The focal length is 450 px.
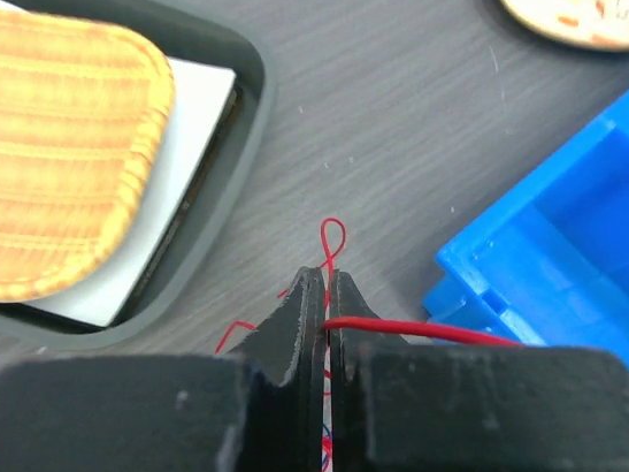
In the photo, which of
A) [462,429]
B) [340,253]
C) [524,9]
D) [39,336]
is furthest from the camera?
[524,9]

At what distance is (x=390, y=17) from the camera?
1.385 ft

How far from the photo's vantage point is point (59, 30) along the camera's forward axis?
0.32 meters

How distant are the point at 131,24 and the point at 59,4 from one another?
6.5 cm

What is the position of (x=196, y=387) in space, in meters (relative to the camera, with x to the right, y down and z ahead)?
(-0.009, 0.011, 0.033)

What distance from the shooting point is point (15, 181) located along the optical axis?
287mm

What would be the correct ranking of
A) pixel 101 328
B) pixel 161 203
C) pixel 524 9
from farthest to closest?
1. pixel 524 9
2. pixel 161 203
3. pixel 101 328

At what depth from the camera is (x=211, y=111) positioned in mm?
340

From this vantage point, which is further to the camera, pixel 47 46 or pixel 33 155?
pixel 47 46

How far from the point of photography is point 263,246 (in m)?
0.34

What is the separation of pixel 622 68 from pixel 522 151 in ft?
0.49

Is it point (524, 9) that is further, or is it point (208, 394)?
point (524, 9)

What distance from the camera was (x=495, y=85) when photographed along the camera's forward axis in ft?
1.31

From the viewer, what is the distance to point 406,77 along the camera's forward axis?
39.8cm

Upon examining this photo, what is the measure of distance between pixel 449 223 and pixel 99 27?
29.2 cm

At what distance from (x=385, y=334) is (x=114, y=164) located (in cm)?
24.4

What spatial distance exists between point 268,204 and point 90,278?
0.436 feet

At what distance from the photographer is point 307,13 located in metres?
0.42

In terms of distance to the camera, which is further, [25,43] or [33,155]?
[25,43]

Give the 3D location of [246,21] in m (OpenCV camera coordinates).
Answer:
(-0.063, -0.198, 0.415)

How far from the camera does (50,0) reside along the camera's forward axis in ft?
1.21

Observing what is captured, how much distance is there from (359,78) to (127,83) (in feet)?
0.63

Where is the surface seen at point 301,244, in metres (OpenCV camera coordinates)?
(-0.009, 0.006, 0.342)
